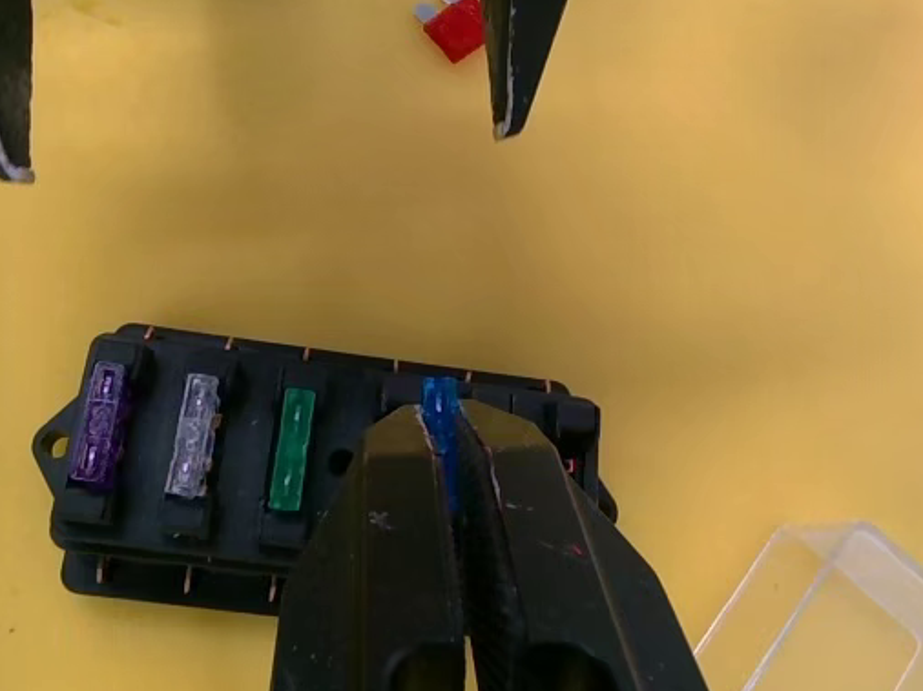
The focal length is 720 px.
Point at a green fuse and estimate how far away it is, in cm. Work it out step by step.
Pixel: (287, 449)
Opposite edges: (283, 510), (301, 390)
Apparent size = √((301 - 283)² + (510 - 390)²) = 121 px
Actual size ≈ 2.1 cm
Distance from the camera = focal length · actual size / apparent size = 720 · 2.1 / 121 = 12.5 cm
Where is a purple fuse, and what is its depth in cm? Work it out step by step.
Pixel: (99, 429)
Opposite edges: (87, 485), (117, 363)
Apparent size = √((117 - 87)² + (485 - 363)²) = 126 px
Actual size ≈ 2.1 cm
Distance from the camera = focal length · actual size / apparent size = 720 · 2.1 / 126 = 12.0 cm
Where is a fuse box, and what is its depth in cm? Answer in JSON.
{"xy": [157, 520], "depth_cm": 12.5}
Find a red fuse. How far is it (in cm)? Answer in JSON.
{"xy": [456, 28], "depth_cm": 18.6}
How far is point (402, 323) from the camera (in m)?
0.166
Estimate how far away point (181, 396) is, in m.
0.131
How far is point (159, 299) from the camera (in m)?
0.160
